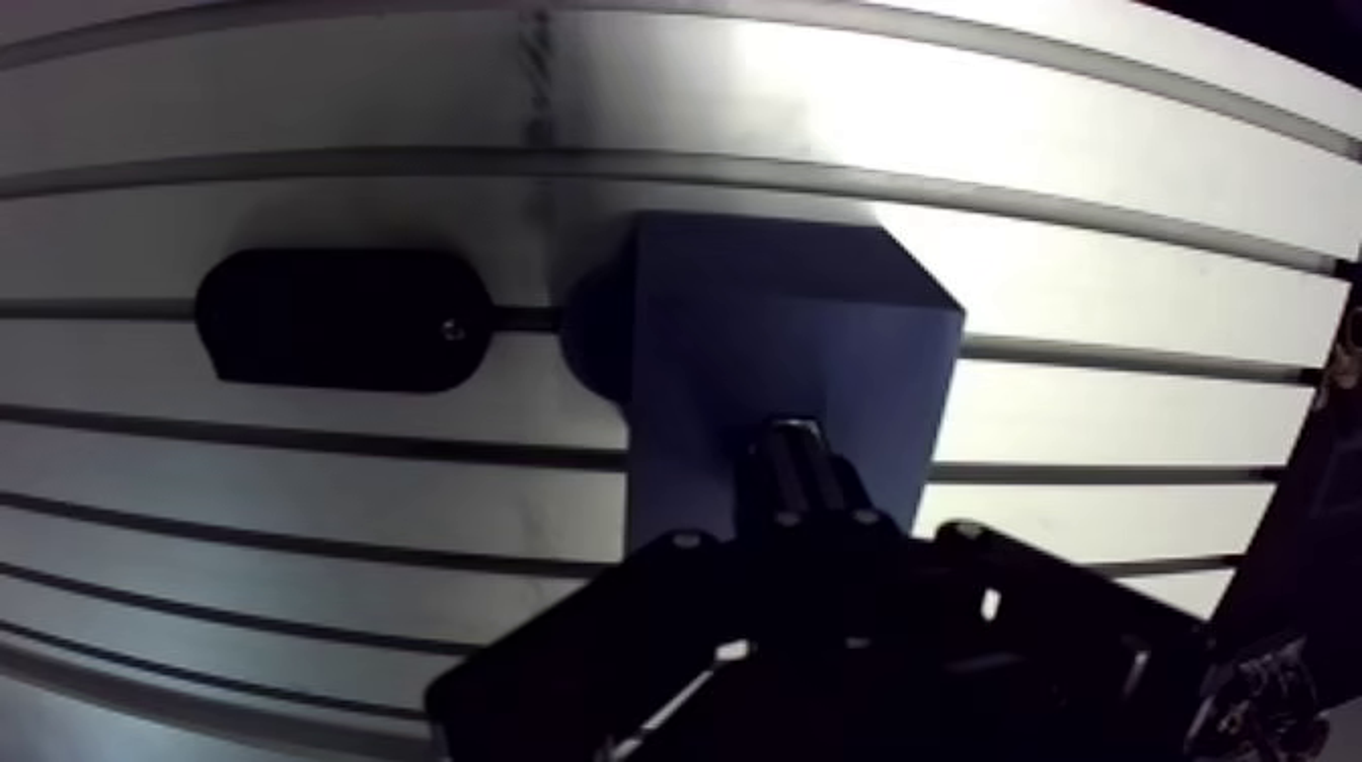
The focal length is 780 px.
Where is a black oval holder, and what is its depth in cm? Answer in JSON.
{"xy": [337, 321], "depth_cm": 22.5}
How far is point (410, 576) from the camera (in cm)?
29.0
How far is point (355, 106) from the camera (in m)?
0.21
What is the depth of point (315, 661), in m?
0.32
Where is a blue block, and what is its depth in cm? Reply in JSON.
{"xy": [813, 335], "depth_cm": 16.7}
